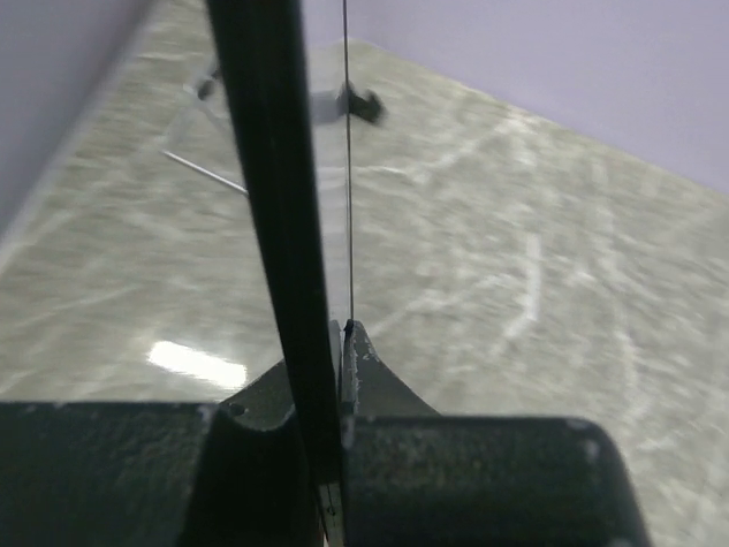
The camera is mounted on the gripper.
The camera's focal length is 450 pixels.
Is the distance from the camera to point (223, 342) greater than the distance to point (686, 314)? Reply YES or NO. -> NO
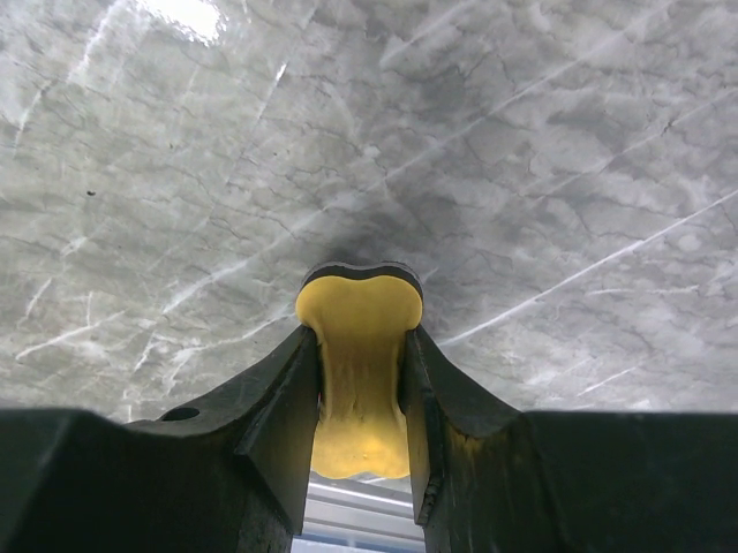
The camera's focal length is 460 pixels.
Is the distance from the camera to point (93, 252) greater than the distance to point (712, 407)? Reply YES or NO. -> NO
